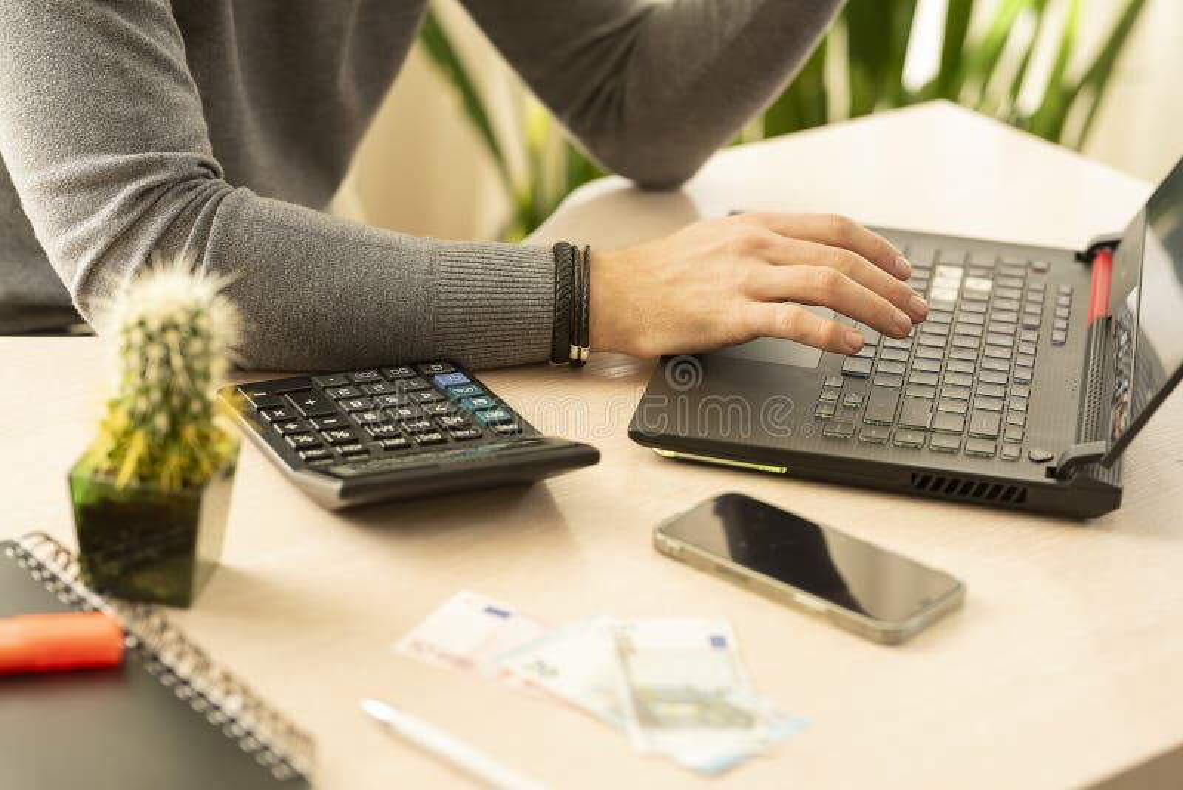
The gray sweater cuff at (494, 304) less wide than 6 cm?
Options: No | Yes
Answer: No
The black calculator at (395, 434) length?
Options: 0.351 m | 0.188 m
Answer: 0.188 m
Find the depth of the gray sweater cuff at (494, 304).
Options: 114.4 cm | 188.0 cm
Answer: 114.4 cm
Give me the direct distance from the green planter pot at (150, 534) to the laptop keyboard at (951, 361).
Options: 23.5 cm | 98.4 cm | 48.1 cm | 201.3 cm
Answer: 48.1 cm
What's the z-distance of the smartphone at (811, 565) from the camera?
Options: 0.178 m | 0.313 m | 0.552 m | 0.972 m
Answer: 0.972 m
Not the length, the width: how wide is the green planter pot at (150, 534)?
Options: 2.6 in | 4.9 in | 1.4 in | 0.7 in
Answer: 2.6 in
